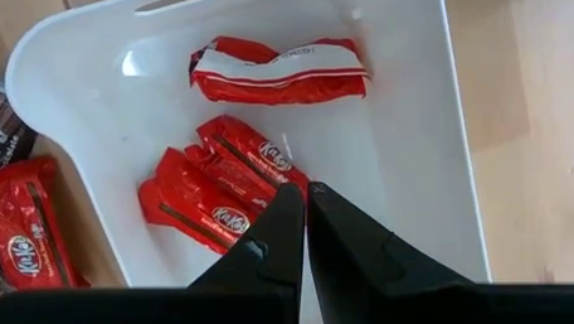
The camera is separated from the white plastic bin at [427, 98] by 0.157 m.
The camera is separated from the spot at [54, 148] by 0.196 m.
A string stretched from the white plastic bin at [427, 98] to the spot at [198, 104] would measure 0.106 m.
